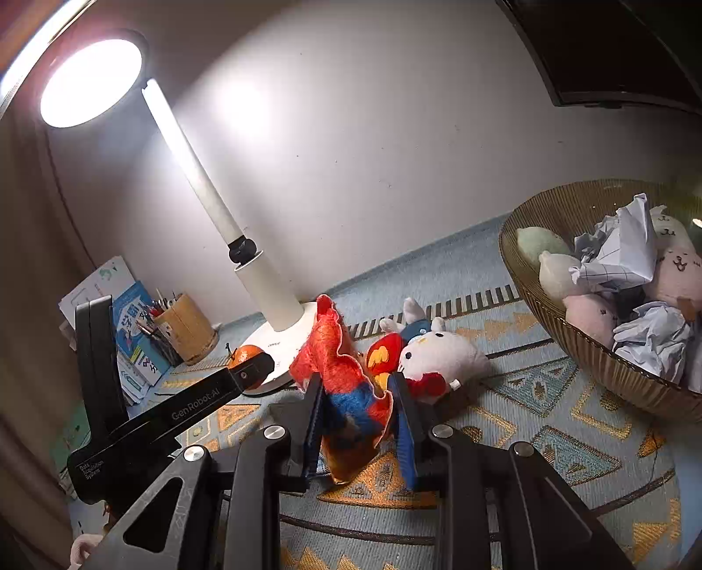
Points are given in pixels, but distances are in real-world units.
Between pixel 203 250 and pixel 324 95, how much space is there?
12.73 inches

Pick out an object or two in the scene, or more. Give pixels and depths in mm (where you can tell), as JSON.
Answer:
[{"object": "white bunny plush", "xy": [443, 355], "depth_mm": 163}, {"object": "bowl", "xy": [614, 373]}]

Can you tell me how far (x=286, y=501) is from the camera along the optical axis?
15.6 cm

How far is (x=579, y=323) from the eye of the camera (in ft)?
0.373

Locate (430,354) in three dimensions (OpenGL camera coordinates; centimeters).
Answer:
(4.8, -2.7, -16.5)

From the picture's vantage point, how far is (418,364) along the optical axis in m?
0.164

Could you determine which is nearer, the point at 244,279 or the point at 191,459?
the point at 191,459

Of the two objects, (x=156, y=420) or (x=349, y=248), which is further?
(x=349, y=248)

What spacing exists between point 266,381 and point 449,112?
1.162 feet

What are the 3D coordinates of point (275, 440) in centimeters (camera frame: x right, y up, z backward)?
(-2.4, -3.9, -7.3)

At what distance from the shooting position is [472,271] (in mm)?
285

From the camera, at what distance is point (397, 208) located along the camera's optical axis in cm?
30.7

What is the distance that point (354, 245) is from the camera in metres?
0.349

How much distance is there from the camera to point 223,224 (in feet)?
0.965

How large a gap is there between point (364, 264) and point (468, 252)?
13.8 cm

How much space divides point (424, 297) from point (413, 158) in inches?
6.31

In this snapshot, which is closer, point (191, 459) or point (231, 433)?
point (191, 459)

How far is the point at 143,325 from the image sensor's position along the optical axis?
49.0cm
